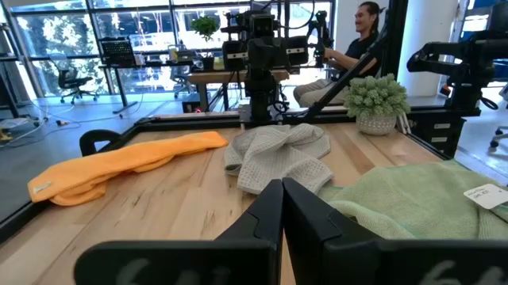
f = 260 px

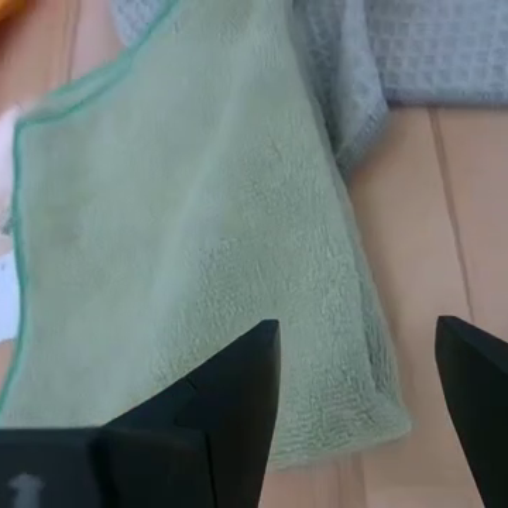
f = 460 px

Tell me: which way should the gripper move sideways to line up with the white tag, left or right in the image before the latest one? right
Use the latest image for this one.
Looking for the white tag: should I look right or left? left
